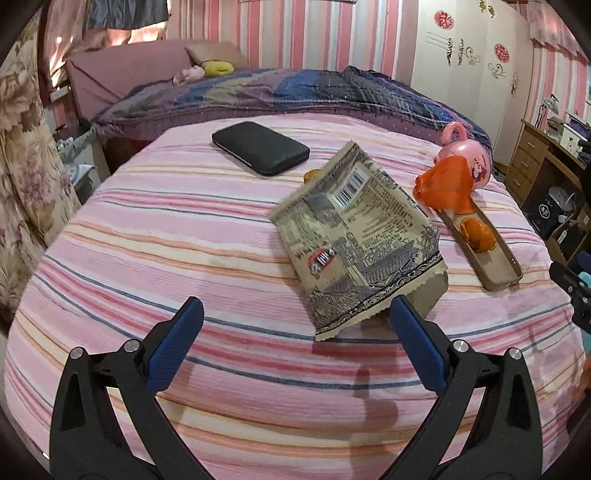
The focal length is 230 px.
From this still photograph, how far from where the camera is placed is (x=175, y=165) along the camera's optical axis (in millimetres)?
276

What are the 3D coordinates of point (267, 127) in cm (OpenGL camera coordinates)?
(-4.3, 16.8, -33.0)

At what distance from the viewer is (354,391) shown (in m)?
0.104

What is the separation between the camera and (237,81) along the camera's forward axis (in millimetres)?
923

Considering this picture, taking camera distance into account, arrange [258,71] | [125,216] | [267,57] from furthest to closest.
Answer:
[267,57], [258,71], [125,216]

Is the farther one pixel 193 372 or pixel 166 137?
pixel 166 137

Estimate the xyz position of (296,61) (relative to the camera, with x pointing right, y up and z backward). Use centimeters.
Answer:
(1.8, 198.7, -206.3)

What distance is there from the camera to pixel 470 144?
232 millimetres

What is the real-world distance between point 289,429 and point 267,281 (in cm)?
10.1

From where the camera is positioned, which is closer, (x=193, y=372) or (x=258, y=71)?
(x=193, y=372)

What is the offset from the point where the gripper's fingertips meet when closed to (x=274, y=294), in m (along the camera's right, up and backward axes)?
(-0.014, -0.006, -0.021)

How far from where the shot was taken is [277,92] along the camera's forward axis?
0.757 m

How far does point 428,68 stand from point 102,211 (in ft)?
7.875

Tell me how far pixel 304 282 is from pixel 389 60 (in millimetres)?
2852

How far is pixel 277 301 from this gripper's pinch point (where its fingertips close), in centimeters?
2.3

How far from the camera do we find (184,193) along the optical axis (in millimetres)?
233

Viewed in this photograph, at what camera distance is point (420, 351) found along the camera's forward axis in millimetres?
73

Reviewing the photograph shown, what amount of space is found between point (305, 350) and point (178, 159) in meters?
0.301

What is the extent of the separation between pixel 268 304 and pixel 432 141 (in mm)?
882

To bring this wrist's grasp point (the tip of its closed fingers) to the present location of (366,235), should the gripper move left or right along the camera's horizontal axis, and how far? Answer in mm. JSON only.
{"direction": "right", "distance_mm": 45}

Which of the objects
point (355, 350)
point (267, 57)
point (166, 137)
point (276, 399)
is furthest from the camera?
point (267, 57)

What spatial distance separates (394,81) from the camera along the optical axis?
5.406ft

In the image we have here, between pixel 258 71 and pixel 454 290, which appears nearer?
pixel 454 290

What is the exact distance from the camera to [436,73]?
1.399 m

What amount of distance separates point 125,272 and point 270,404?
0.154 m

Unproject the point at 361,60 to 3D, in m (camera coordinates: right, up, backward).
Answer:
(0.742, 1.967, -1.943)

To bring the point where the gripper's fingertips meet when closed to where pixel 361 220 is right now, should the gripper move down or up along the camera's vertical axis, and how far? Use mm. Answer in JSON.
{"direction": "up", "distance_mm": 44}
